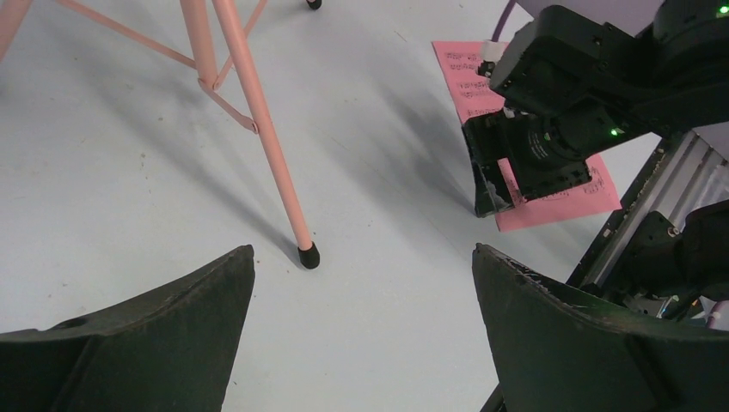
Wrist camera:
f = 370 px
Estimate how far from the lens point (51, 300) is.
317 millimeters.
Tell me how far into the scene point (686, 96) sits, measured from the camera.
226 millimeters.
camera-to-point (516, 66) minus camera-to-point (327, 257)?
-123 millimeters.
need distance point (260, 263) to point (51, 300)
177 millimeters.
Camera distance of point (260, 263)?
372 millimeters.
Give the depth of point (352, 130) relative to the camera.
455 millimeters.
